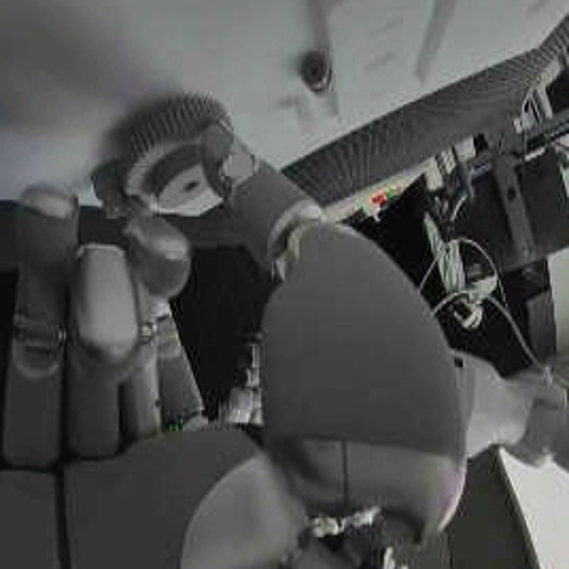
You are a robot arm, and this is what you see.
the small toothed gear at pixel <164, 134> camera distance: 10.3 cm
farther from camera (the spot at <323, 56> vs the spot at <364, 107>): The spot at <364, 107>
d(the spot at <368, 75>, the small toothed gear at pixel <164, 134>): 11.4 cm
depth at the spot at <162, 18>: 6.5 cm
